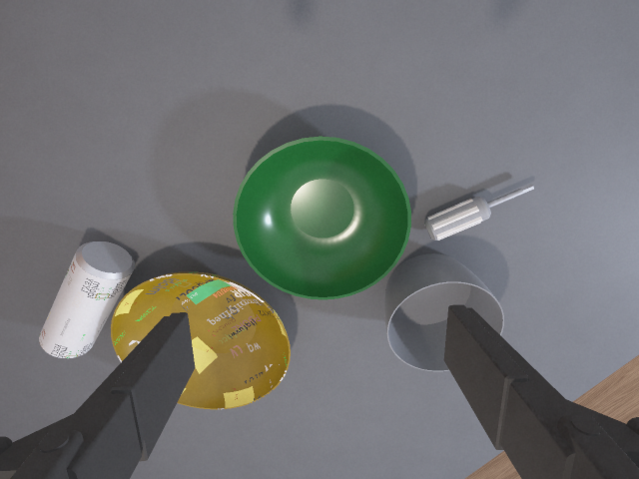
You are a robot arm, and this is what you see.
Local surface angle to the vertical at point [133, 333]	42 deg
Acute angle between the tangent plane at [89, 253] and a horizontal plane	90 deg
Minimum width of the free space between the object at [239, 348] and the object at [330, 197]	2 centimetres
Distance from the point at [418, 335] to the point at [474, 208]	16 centimetres
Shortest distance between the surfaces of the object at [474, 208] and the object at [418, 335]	2 centimetres
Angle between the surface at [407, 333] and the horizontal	81 deg
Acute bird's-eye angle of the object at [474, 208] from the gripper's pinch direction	26 deg
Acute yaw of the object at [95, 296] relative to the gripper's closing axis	54 deg
